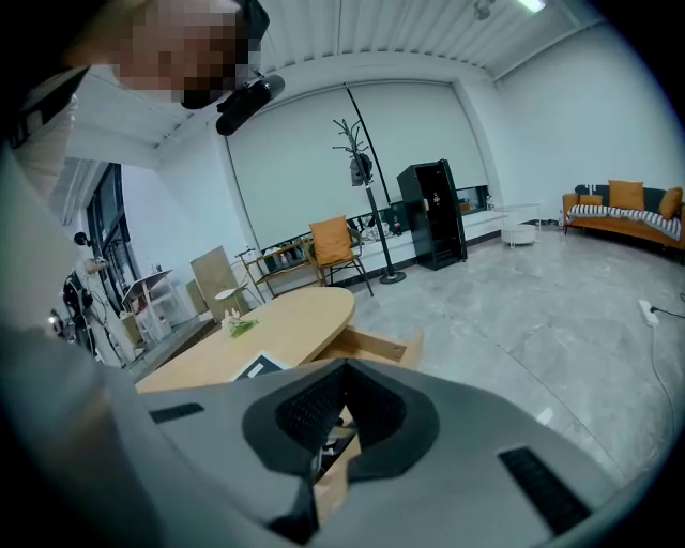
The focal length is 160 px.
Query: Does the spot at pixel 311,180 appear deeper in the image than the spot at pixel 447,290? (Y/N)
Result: Y.
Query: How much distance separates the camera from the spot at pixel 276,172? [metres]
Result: 1.72
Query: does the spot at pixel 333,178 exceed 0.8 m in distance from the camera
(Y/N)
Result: Y.
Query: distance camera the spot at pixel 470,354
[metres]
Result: 0.60
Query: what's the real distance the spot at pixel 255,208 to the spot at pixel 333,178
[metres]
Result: 1.05
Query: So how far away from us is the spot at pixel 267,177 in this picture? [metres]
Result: 1.72
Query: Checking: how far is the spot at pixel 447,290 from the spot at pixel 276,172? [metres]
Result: 2.25
